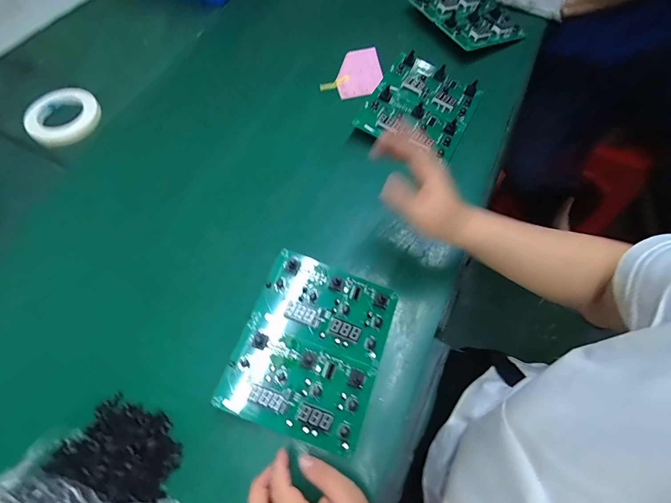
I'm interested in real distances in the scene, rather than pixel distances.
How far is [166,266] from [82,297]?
0.457 ft

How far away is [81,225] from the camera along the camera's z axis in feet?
2.001

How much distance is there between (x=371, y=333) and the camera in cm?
43.5

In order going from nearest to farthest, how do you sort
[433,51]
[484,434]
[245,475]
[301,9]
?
[484,434], [245,475], [433,51], [301,9]

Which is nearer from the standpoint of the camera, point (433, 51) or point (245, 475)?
point (245, 475)

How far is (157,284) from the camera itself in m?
0.649

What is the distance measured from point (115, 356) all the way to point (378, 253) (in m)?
0.491

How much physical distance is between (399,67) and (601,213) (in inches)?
32.47

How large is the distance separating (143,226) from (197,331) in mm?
219

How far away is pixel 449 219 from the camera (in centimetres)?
38.9

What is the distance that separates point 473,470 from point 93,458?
15.57 inches

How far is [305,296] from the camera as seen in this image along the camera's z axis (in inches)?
17.27

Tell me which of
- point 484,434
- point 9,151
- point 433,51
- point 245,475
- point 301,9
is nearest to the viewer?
point 484,434

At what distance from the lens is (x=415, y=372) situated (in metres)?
0.427

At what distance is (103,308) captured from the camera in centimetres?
60.9

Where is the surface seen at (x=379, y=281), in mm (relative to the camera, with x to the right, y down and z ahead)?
(79, 55, 623)

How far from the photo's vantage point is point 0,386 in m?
0.509

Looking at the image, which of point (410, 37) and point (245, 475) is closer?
point (245, 475)

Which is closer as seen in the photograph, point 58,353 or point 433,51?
point 58,353

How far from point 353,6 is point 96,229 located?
0.809 meters

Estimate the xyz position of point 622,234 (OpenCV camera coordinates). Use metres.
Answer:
(0.789, -0.047, 0.954)

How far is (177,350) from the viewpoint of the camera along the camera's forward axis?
64.5cm

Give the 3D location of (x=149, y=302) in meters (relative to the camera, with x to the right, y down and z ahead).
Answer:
(-0.344, 0.095, 0.643)
